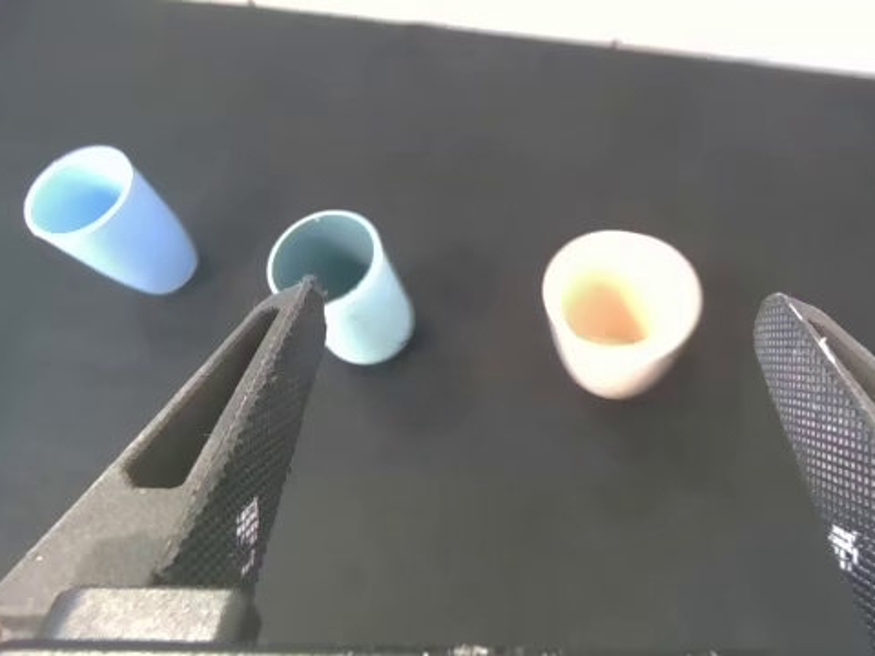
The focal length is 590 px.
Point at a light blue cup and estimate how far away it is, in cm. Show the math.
Position in the image: (88, 183)
Edges: (90, 267), (142, 177)
Span in pixels = sqrt((142 - 90)^2 + (267 - 177)^2) = 104 px
Real span: about 7.6 cm
Distance from the camera = focal length * real span / span in pixels = 590 * 7.6 / 104 = 43.1 cm
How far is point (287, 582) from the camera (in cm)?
38.1
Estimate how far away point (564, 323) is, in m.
0.328
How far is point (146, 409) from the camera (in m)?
0.448
